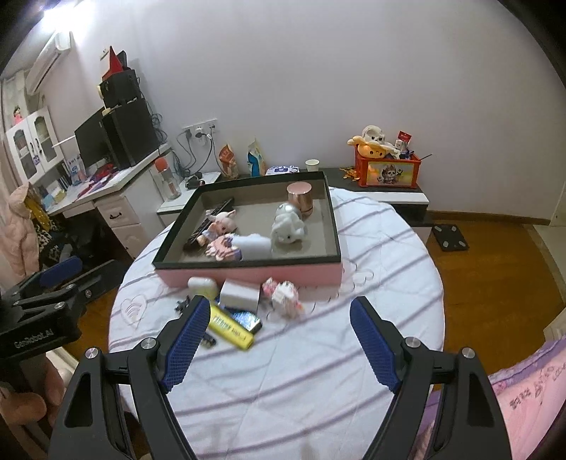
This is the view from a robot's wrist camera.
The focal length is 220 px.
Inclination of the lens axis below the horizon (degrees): 41
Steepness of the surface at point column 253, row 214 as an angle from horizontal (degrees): 1
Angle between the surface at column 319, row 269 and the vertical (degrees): 3
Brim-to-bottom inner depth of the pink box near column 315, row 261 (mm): 50
